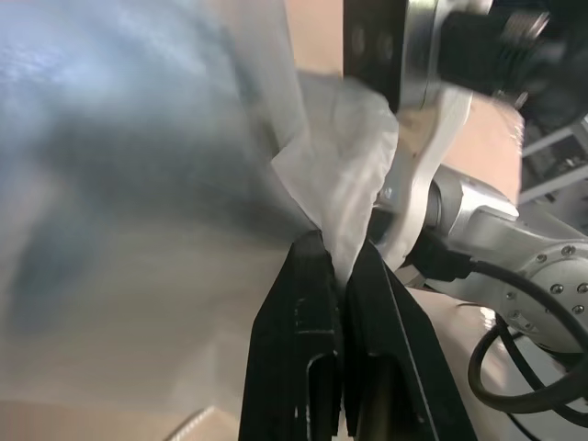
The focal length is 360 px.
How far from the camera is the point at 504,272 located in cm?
16.7

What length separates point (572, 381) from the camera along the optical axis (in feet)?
0.497

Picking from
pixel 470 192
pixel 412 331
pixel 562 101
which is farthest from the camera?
pixel 470 192

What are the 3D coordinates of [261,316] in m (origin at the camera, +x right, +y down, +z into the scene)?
(-0.006, 0.017, 0.064)

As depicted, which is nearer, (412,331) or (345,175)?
(412,331)

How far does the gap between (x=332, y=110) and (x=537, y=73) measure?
0.166 ft

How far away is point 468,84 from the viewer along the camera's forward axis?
93 millimetres

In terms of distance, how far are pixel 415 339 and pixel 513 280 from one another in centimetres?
13.5

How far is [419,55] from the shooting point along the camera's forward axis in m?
0.096

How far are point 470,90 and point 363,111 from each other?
2.8 centimetres

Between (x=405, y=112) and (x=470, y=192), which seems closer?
(x=405, y=112)

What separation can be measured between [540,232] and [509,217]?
2.0cm

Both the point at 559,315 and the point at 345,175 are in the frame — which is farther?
the point at 559,315

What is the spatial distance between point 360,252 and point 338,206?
0.013 m

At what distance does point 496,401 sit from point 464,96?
0.497 ft

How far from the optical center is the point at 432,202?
15.7cm

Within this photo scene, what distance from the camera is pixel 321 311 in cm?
6.1

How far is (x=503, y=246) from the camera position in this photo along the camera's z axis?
16.7 centimetres

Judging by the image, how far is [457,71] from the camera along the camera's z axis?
0.306 feet

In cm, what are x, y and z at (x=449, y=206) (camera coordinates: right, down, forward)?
(6.9, -0.7, 15.9)

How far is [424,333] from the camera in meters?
0.062

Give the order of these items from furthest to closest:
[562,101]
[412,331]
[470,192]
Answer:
[470,192] → [562,101] → [412,331]

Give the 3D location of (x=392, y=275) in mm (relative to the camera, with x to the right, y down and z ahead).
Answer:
(19, 10, 71)
